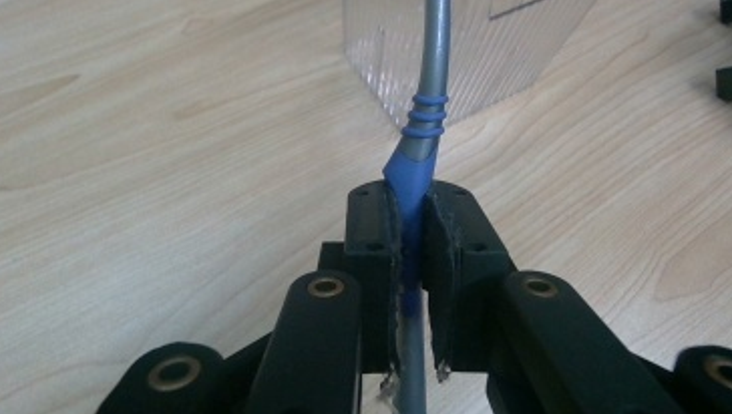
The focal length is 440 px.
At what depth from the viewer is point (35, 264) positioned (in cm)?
19.9

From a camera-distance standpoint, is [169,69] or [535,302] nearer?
[535,302]

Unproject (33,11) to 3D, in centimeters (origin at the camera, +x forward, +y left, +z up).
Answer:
(25.9, 20.1, 11.9)

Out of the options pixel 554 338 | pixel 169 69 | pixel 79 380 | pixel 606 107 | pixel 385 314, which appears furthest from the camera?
pixel 606 107

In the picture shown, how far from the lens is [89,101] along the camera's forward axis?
23.7 cm

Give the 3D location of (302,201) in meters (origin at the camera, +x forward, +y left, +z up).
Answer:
(0.226, 0.033, 0.003)

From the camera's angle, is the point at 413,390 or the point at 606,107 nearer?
the point at 413,390

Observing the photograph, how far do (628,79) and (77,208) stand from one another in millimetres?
335

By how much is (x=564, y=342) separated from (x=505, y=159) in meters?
0.202

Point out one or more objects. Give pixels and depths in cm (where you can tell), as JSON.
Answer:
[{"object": "toothbrush", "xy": [431, 75], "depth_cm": 9.5}, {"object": "clear box", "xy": [513, 33]}]

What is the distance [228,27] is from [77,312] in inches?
7.17

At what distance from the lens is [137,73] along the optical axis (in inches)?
9.76

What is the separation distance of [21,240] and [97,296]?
4.8 cm

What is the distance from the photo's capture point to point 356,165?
238 mm

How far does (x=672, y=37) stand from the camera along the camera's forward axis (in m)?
0.308

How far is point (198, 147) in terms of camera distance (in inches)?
9.14

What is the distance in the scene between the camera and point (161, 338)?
192 mm

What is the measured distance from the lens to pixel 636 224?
0.241 m
